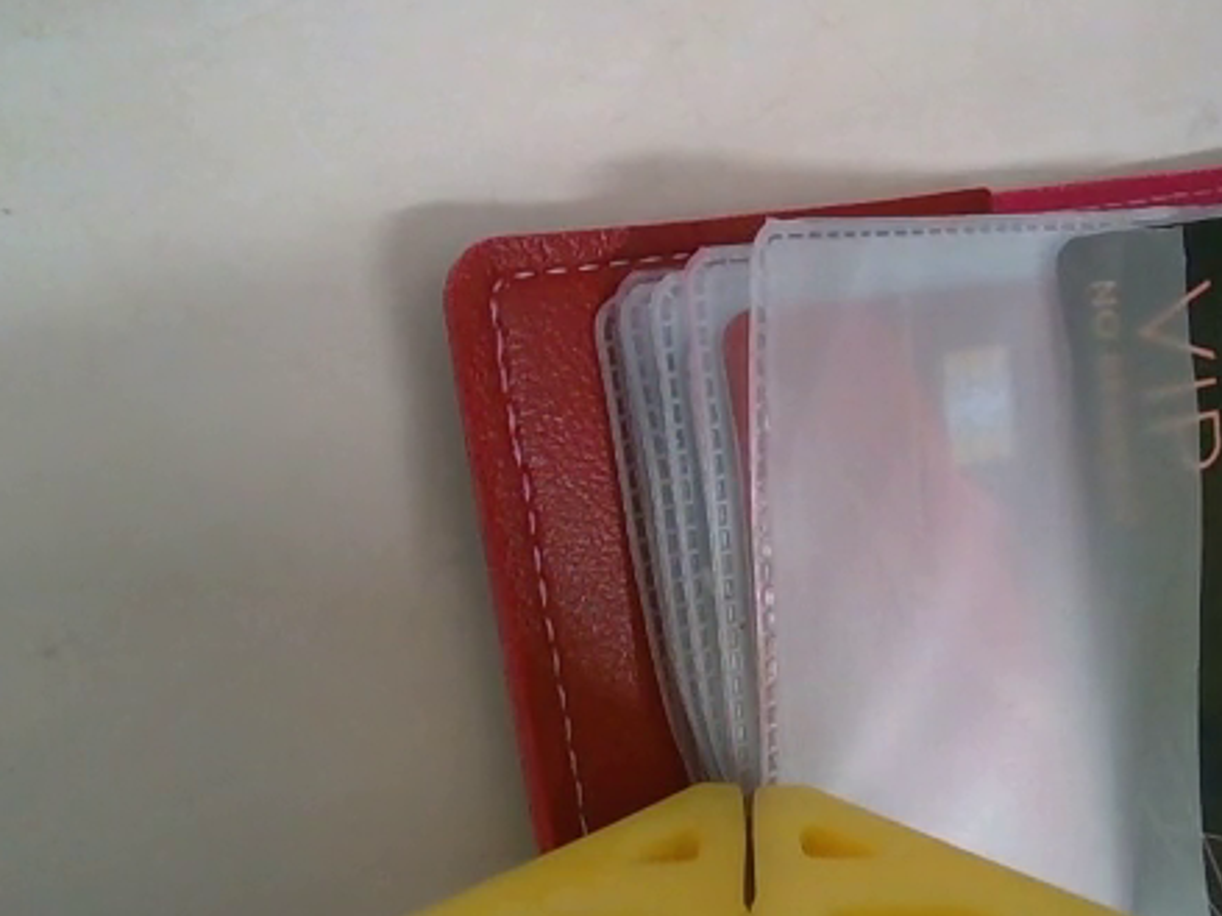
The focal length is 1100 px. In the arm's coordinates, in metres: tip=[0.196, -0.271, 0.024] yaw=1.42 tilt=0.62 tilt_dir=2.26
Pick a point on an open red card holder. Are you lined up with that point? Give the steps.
Open red card holder: pixel (541, 535)
Going straight down, the gripper lands at: (696, 800)
Error right in the image ≈ -0.017 m
Error up in the image ≈ 0.027 m
Image right, in the arm's axes = (cos(yaw), sin(yaw)) = (cos(1.42), sin(1.42)) = (0.150, 0.989)
Image up, in the arm's axes = (-sin(yaw), cos(yaw)) = (-0.989, 0.150)
Move = error right × image right + error up × image up = -0.017 × (0.150, 0.989) + 0.027 × (-0.989, 0.150) = (-0.029, -0.013) m
New position = tip + move = (0.196, -0.271) + (-0.029, -0.013) = (0.167, -0.284) m
Length of the move = √((-0.029)² + (-0.013)²) = 0.032 m
Lined up (within 0.02 m)? 0.032 ≥ 0.02, so no
